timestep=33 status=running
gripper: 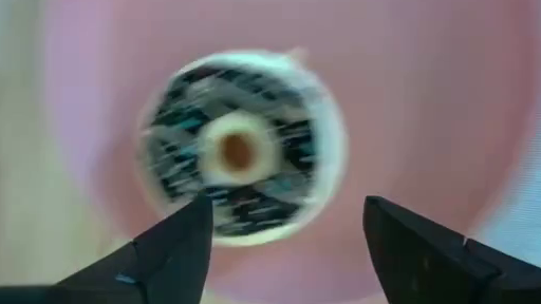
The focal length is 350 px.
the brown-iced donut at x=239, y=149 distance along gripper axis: 0.046 metres
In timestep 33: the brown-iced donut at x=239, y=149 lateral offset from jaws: left 0.022 metres
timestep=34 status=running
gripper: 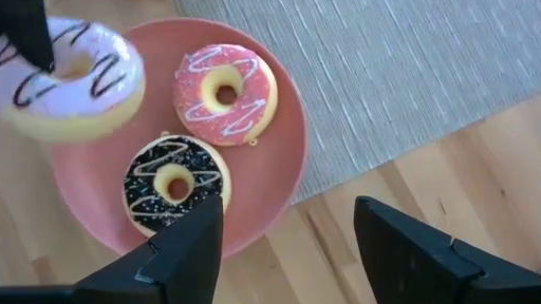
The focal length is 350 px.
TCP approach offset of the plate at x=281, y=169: 0.168 metres
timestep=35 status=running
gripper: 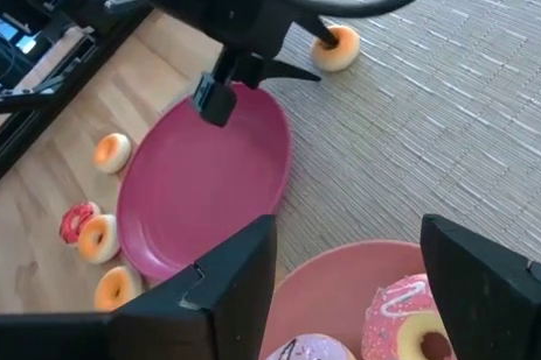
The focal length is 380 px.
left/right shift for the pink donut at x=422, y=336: right 0.047 metres
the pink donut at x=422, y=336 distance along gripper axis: 0.076 metres
